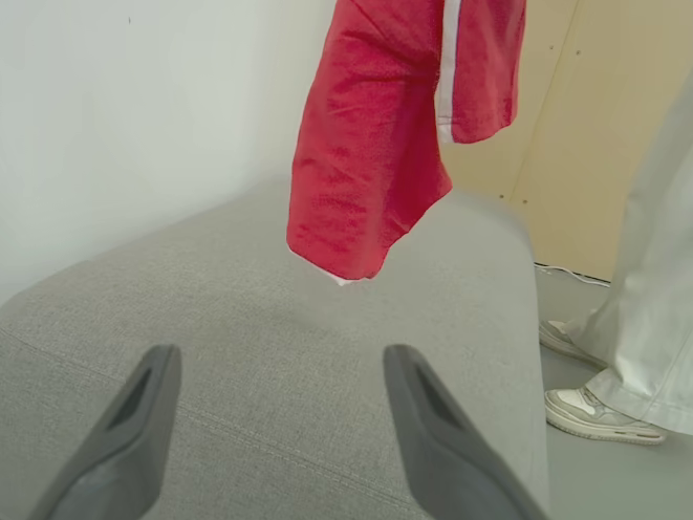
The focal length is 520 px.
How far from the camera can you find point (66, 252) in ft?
2.186

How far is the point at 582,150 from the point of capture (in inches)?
66.93

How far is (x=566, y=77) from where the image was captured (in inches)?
64.66

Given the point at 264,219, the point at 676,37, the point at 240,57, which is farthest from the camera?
the point at 676,37

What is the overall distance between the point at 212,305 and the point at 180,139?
0.449 m

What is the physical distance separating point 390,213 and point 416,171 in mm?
37

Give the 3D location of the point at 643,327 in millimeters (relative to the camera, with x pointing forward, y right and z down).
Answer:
(996, 548, 127)

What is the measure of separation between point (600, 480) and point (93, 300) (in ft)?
2.952

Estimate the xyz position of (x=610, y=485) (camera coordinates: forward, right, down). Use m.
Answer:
(0.923, 0.465, 0.399)

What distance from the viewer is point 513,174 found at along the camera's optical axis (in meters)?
1.779

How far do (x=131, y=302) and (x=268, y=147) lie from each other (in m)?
0.769

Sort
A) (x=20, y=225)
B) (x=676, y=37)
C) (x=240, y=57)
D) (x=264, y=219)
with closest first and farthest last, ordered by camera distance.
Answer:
(x=20, y=225) → (x=264, y=219) → (x=240, y=57) → (x=676, y=37)

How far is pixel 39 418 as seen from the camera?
415 millimetres

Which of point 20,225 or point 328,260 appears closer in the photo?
point 328,260

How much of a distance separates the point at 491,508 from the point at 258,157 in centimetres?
113.7

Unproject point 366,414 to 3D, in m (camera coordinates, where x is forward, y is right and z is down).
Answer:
(0.407, 0.016, 0.124)

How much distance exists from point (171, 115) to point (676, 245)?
35.69 inches

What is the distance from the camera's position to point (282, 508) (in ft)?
1.223

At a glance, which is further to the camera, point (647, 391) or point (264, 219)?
point (647, 391)

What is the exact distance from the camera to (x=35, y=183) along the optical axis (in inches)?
23.04

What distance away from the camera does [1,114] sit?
0.518 m

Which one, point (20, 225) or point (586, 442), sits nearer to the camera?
point (20, 225)

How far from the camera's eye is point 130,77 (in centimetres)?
68.5
